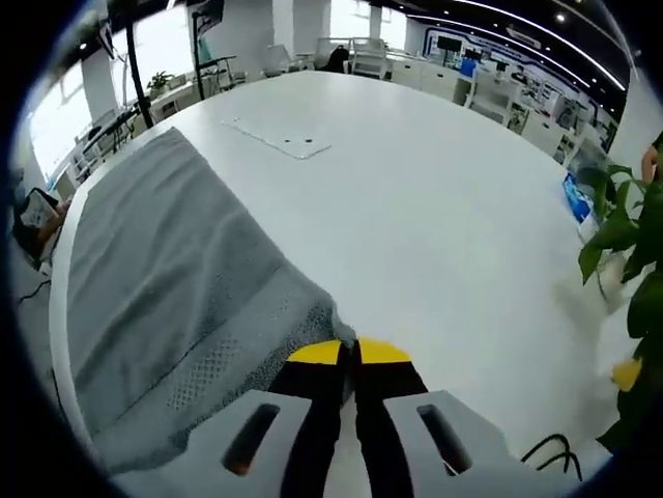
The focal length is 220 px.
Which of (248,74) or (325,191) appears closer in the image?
(325,191)

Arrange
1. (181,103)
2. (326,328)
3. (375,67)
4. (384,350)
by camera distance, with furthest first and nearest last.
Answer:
(375,67) → (181,103) → (326,328) → (384,350)

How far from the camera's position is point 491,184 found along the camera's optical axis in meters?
0.261

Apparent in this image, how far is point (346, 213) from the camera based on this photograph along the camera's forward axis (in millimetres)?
211

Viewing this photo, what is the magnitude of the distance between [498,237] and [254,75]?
365.4 cm

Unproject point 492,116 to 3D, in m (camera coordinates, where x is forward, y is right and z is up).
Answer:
(1.507, 1.457, 1.225)

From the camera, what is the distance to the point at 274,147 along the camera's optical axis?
0.964ft

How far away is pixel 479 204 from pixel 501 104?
2188 millimetres

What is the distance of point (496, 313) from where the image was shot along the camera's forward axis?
147 millimetres

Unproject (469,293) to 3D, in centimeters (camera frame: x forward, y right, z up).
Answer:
(16.0, 10.7, -4.3)

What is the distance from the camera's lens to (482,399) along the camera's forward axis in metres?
0.104

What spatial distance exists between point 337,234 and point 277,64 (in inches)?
139.18

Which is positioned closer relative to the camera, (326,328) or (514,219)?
(326,328)

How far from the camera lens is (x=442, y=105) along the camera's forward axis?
509 mm

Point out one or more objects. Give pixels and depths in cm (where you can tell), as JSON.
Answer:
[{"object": "towel", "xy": [155, 281]}, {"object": "table", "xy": [435, 208], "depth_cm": 22.1}]

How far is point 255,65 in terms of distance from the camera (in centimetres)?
233.3

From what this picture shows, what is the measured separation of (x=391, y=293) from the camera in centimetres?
16.1

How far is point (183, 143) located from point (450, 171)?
0.500 meters
